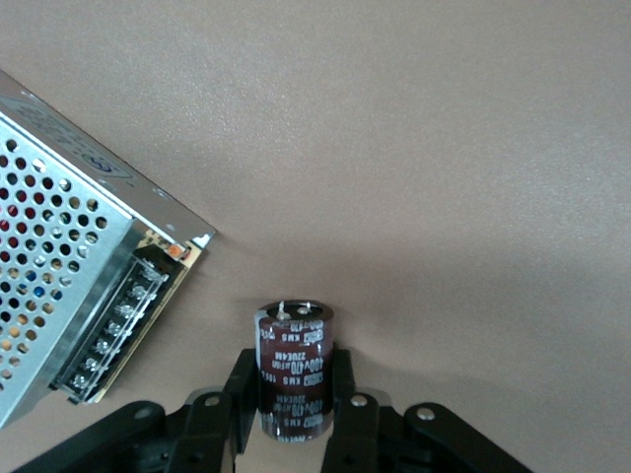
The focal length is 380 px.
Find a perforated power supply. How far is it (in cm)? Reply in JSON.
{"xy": [59, 295], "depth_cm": 13.1}
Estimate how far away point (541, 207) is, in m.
0.15
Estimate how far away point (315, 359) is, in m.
0.14
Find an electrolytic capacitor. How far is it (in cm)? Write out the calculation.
Location: (294, 340)
Endpoints: (294, 300), (294, 441)
Size in pixels = 441 − 300 = 141 px
True size ≈ 5.2 cm
Distance from the camera = focal length × true size ÷ size in pixels = 380 × 5.2 ÷ 141 = 14.0 cm
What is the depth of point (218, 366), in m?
0.17
